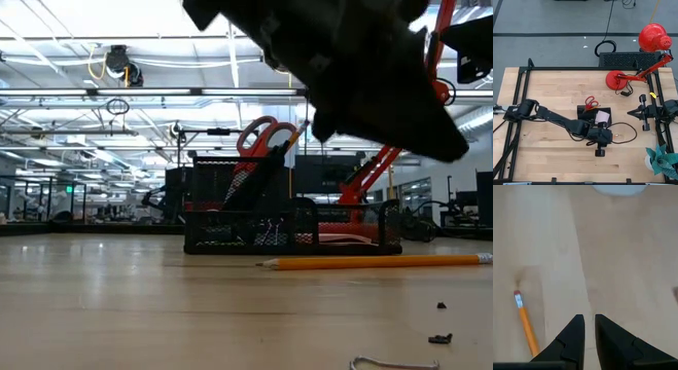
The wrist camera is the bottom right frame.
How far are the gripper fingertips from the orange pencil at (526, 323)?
About 88 mm.
